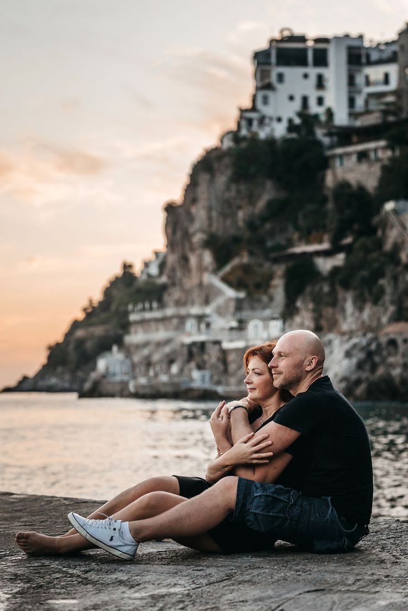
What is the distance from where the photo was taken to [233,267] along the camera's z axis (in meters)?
76.2

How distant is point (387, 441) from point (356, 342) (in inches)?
1068

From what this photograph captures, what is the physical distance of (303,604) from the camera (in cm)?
400

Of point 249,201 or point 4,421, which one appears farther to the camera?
point 249,201

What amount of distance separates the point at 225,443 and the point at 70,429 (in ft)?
133

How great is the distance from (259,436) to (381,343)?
51842mm

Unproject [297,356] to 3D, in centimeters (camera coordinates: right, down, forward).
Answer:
(55, 30, 527)

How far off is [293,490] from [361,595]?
1100 millimetres

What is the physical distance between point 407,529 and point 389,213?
186ft

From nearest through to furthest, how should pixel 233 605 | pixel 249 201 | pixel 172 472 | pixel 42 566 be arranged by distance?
pixel 233 605 < pixel 42 566 < pixel 172 472 < pixel 249 201

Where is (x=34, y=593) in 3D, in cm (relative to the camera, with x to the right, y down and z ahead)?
(-82, 140, 433)

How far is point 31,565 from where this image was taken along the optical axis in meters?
5.01

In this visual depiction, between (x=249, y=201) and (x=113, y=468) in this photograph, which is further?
(x=249, y=201)

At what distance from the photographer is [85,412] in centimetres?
6550

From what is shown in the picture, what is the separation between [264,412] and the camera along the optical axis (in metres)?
5.63

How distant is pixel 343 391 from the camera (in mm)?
56219

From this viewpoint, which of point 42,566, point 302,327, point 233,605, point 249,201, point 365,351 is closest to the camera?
point 233,605

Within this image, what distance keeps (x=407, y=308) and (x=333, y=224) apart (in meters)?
12.9

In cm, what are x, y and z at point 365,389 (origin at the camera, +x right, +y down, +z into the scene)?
(999, 525, 5544)

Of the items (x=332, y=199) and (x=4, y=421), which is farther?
(x=332, y=199)

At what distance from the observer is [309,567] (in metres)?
4.85

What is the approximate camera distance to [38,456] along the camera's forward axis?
29.5m

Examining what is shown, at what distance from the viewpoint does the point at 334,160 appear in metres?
75.3
